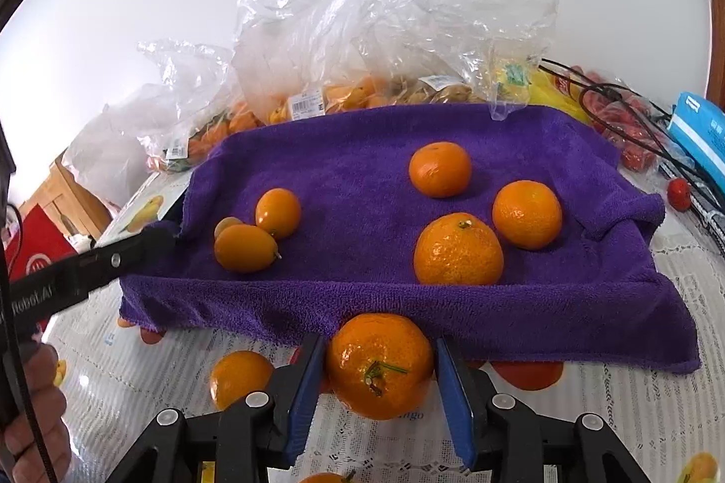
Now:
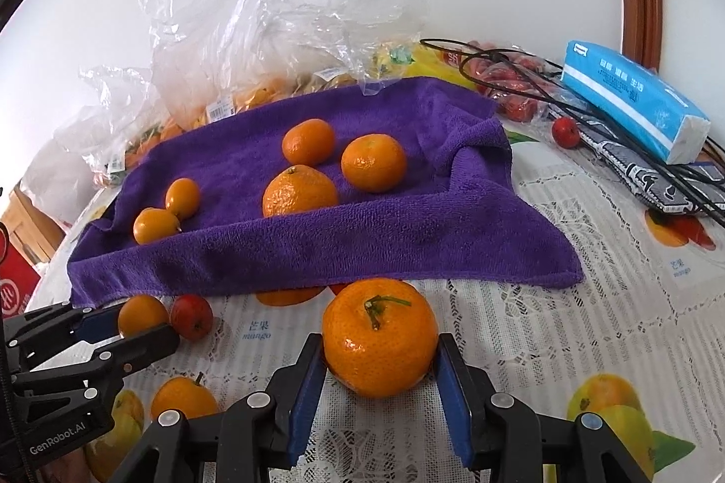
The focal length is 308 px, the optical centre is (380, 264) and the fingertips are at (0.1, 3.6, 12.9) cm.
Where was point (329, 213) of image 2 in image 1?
[523, 292]
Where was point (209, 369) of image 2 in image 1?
[344, 450]
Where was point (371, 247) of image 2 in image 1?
[545, 327]
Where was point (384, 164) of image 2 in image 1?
[549, 223]
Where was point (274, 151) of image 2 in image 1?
[384, 166]
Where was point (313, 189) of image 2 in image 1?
[489, 251]
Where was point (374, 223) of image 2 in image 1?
[565, 310]
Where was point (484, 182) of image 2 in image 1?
[659, 275]
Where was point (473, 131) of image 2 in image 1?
[639, 205]
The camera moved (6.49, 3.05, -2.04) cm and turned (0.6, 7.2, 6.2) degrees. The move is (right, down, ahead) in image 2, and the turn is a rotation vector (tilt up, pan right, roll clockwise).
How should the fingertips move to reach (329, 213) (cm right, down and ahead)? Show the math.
Match in image 1: (523, 292)
Lens distortion: small
Corrected for the turn = (523, 292) rotated by (-0.6, -7.2, -6.2) degrees = (481, 281)
Disparity in x = 481 − 329 = 152 px
Pixels from centre = 481 − 380 = 101 px
Depth = (focal length × move right − pixels from centre × move ahead) ÷ disparity = (308 × 6.49 − 101 × (-2.04)) ÷ 152 = (1998.92 − (-206.04)) ÷ 152 = 2204.96 ÷ 152 = 14.5 cm
Right of the camera = (x − centre x) × depth ÷ focal length = (329 − 380) × 14.5 ÷ 308 = -2.4 cm
Down from the camera = (y − centre y) × depth ÷ focal length = (213 − 264) × 14.5 ÷ 308 = -2.4 cm
From the fingertips = (right, down, depth) − fingertips = (-2.4, -2.4, 14.5) − (0.1, 3.6, 12.9) = (-2.5, -6.0, 1.6) cm
Would the fingertips close on that exact spot? no
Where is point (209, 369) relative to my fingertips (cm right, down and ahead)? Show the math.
Match in image 1: (344, 450)
Lens distortion: too large to triangulate
Depth by eye ≈ 13.4 cm
Right of the camera ≈ -8.8 cm
Down from the camera ≈ 5.4 cm
From the fingertips = (right, down, depth) − fingertips = (-8.8, 5.4, 13.4) − (0.1, 3.6, 12.9) = (-8.9, 1.8, 0.5) cm
Would the fingertips close on that exact spot? no
